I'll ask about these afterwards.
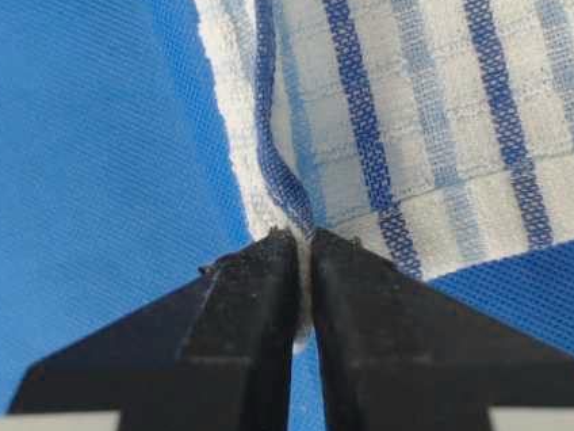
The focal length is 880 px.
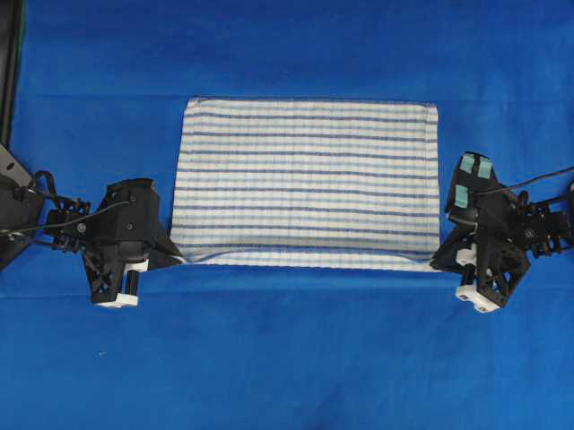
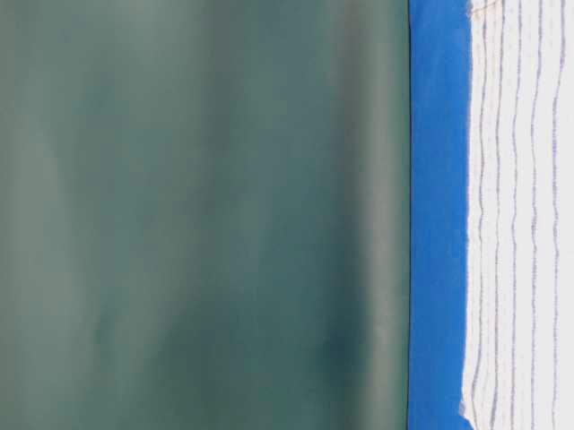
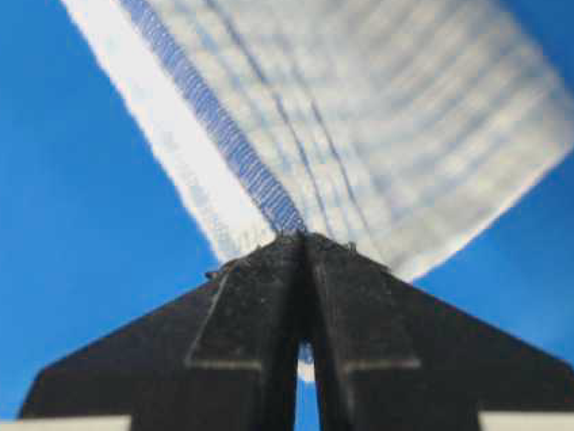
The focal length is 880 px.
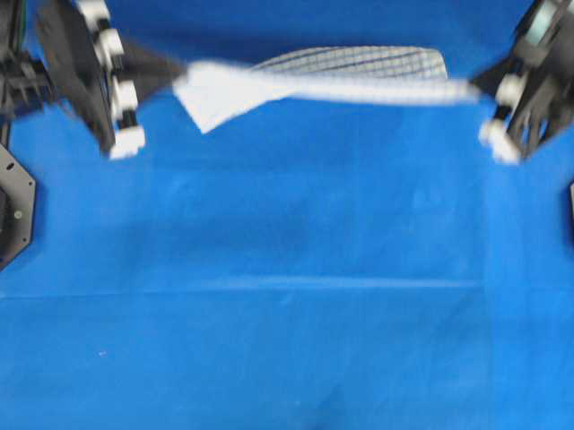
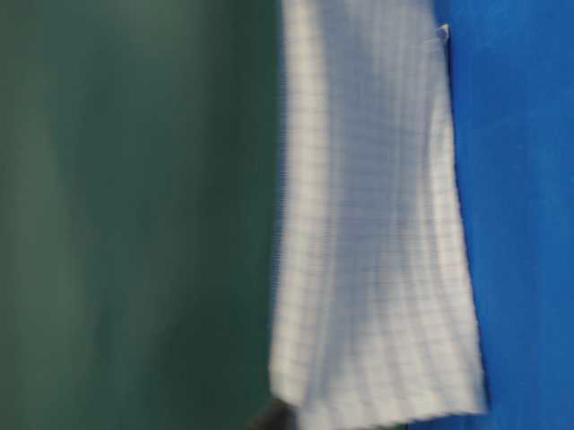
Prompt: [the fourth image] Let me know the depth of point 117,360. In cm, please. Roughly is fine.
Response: ~9 cm

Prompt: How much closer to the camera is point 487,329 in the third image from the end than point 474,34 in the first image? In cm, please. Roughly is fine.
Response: 9 cm

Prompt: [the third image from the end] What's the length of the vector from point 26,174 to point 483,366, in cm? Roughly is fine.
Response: ~28 cm

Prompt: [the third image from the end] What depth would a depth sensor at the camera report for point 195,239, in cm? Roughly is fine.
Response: ~34 cm

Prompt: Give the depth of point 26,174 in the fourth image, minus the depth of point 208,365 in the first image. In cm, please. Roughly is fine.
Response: 26 cm

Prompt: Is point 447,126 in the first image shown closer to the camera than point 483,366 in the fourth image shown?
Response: no

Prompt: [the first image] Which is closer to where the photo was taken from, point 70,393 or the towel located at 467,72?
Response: point 70,393

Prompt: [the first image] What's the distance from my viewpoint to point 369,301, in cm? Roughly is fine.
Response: ~11 cm

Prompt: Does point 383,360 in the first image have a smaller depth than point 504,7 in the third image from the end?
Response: yes

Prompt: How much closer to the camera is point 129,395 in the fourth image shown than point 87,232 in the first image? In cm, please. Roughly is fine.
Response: 13 cm

